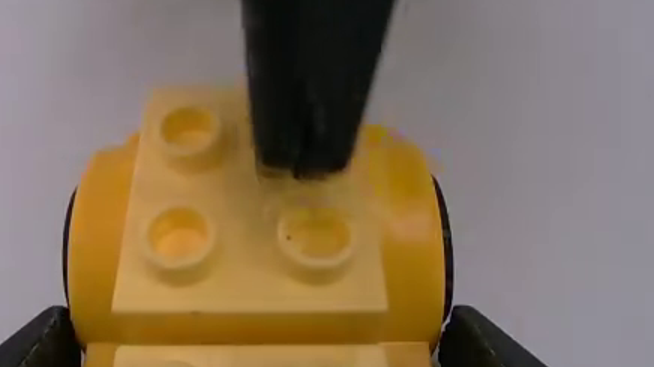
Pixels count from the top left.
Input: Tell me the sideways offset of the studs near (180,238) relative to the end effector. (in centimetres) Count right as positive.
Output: -0.9
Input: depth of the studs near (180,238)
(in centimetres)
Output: 7.6
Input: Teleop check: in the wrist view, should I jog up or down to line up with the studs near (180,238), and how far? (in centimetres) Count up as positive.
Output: 2.7
